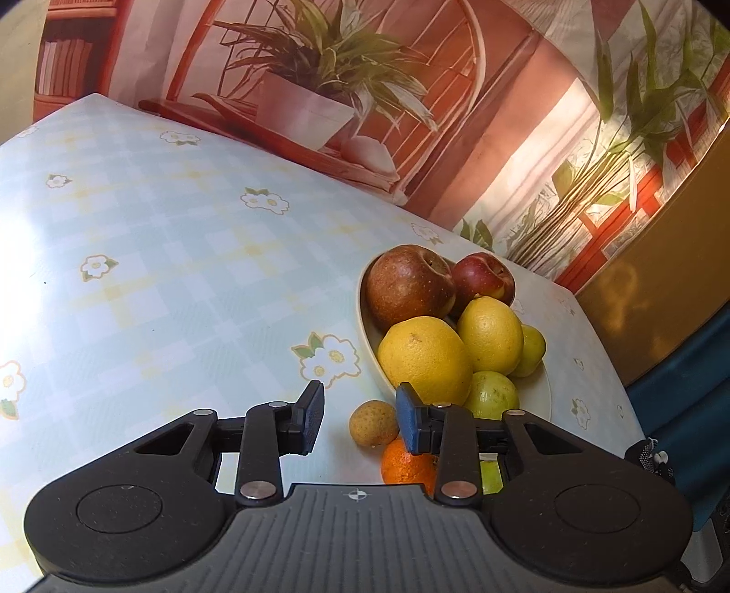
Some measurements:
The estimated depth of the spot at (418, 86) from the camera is 37.5 cm.
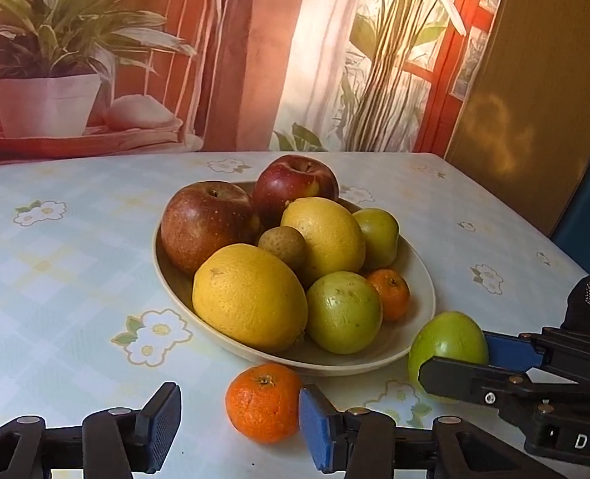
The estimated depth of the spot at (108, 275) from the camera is 24.3 cm.
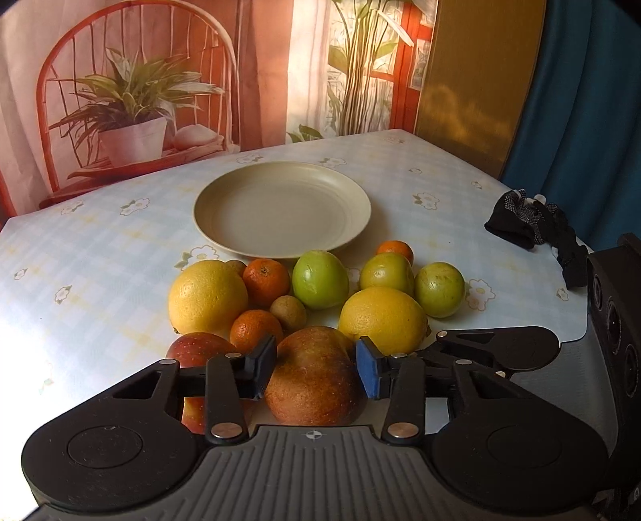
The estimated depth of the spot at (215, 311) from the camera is 18.9 cm.
